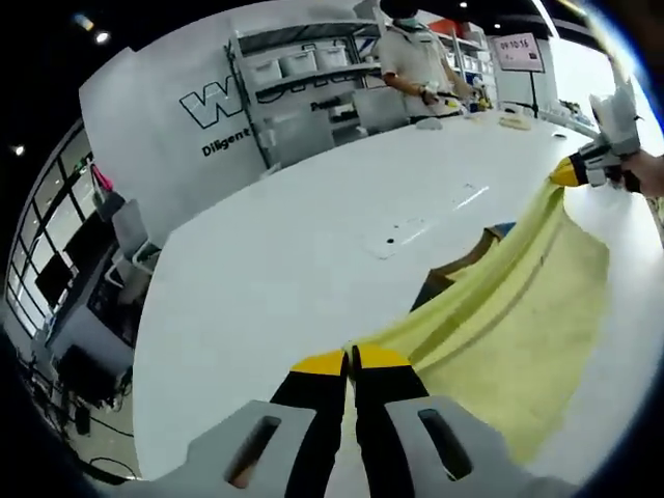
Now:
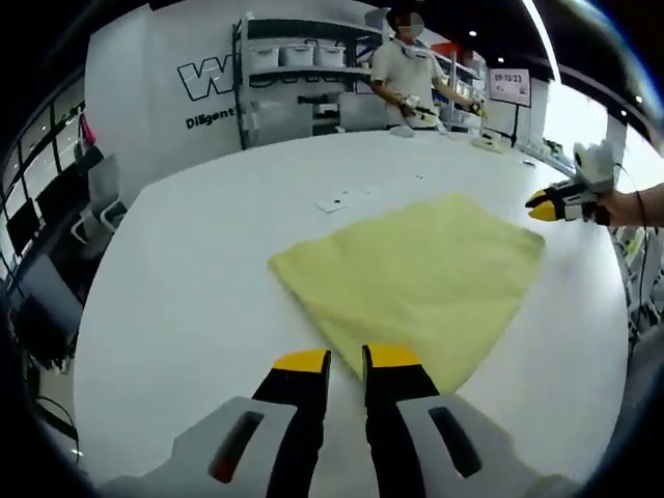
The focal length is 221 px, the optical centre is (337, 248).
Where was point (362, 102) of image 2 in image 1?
[377, 97]
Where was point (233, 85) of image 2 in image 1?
[242, 105]
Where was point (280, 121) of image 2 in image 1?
[298, 133]
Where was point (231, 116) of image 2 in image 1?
[247, 136]
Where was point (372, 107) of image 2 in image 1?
[389, 100]
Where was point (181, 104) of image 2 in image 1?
[192, 134]
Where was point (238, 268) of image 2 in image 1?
[289, 352]
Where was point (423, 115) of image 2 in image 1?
[447, 100]
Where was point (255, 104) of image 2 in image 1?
[269, 120]
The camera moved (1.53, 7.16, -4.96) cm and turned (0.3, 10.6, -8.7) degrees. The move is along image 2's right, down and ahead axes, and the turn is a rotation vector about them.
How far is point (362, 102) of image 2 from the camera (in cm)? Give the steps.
In image 1: (377, 97)
Lens distortion: too large to triangulate
Depth by eye ≈ 181.8 cm
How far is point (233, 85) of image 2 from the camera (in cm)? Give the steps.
In image 1: (242, 105)
Lens distortion: too large to triangulate
Depth by eye ≈ 163.0 cm
